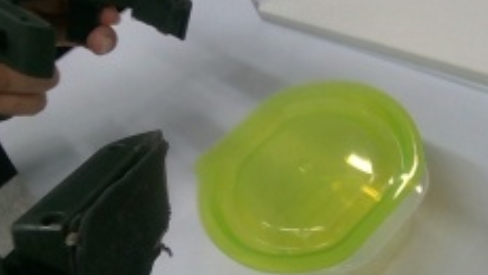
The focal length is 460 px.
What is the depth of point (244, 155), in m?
0.228
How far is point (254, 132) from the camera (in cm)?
23.3
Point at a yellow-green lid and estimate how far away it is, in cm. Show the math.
Location: (307, 174)
Opposite edges: (225, 251), (394, 101)
Apparent size = sqrt((394 - 225)^2 + (251 - 101)^2) = 226 px
Real size ≈ 9.8 cm
Distance = focal length * real size / apparent size = 460 * 9.8 / 226 = 19.9 cm
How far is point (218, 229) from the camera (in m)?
0.199
